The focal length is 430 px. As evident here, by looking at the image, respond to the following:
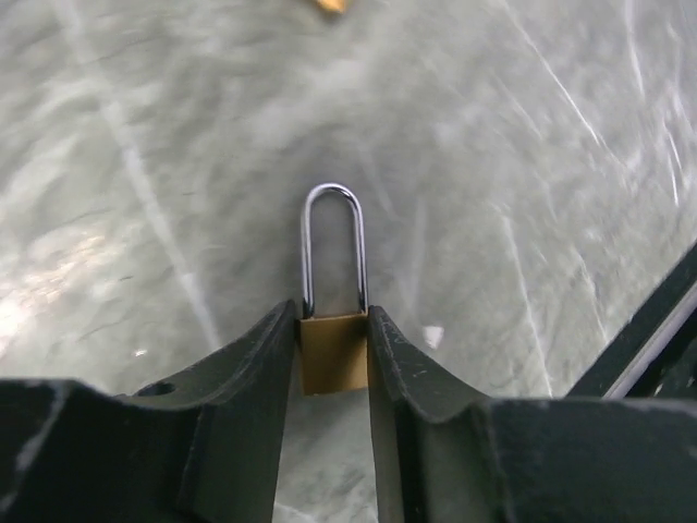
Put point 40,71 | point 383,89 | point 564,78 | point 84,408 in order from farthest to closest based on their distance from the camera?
point 564,78
point 383,89
point 40,71
point 84,408

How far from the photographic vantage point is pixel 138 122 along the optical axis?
0.436ft

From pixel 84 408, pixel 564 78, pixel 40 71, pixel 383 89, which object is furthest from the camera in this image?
pixel 564 78

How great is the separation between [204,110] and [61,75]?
0.041 metres

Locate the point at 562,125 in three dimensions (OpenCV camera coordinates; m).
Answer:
(0.092, -0.059, 0.180)

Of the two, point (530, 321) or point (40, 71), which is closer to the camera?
point (40, 71)

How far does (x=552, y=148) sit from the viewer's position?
180mm

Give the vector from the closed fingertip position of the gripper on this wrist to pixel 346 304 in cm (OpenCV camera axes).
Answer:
(0.6, -0.3, 0.9)

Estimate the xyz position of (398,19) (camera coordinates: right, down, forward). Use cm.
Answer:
(1.9, -9.0, 15.5)

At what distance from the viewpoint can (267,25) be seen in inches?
5.58

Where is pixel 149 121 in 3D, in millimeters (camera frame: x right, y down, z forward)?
(-62, -45, 134)

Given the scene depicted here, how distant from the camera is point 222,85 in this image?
139 millimetres

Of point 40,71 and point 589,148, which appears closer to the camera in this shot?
point 40,71

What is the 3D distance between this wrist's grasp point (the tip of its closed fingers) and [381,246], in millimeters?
33

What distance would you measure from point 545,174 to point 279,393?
0.140 m

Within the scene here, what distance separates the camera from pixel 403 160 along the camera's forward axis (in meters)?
0.160

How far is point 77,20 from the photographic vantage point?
12.6 cm

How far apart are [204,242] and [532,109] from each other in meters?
0.140

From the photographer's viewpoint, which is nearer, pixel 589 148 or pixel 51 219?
pixel 51 219

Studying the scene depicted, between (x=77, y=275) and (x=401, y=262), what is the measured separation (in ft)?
0.359

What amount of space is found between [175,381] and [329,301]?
8.0 centimetres

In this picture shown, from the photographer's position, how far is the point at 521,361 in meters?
0.185

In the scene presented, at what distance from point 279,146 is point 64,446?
124 millimetres

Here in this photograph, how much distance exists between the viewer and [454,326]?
0.173 m

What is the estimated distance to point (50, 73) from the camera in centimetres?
12.5

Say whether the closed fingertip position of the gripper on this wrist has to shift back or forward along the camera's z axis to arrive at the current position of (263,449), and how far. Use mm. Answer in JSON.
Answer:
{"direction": "back", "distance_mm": 49}

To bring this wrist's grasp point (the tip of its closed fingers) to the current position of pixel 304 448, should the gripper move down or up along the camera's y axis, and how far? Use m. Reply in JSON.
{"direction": "down", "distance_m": 0.051}
